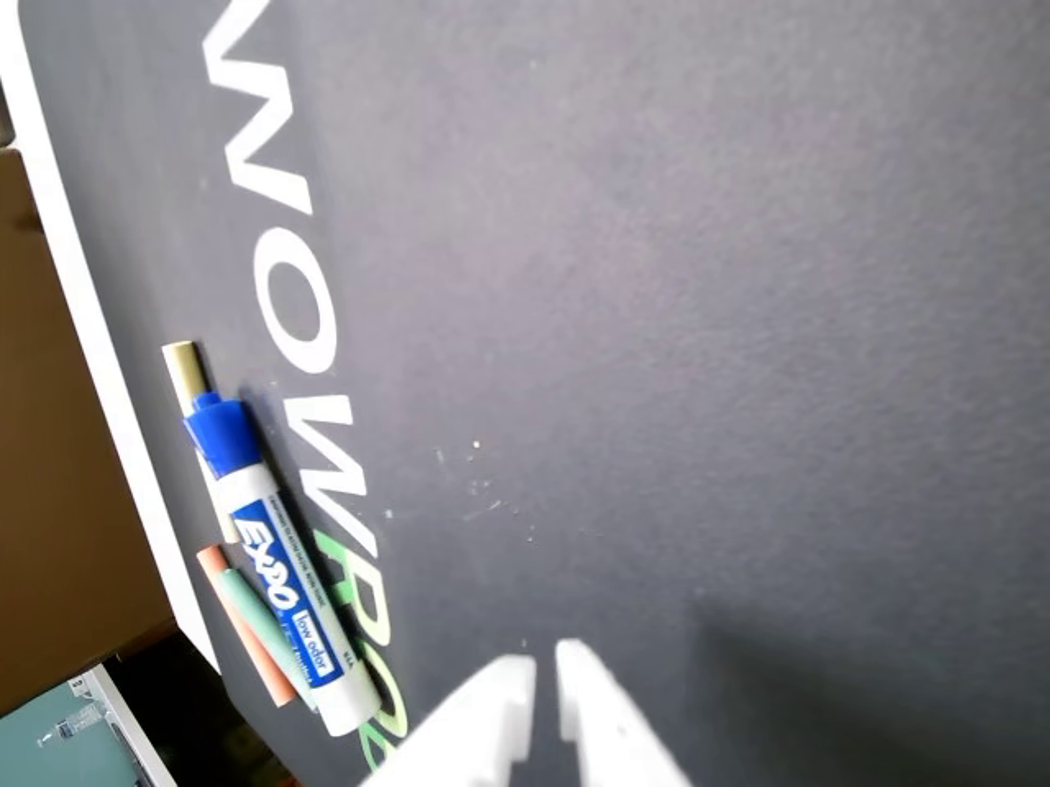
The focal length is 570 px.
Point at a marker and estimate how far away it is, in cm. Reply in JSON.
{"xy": [337, 676], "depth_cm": 18.8}
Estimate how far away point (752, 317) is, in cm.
7.5
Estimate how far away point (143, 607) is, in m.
0.489
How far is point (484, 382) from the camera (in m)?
0.114
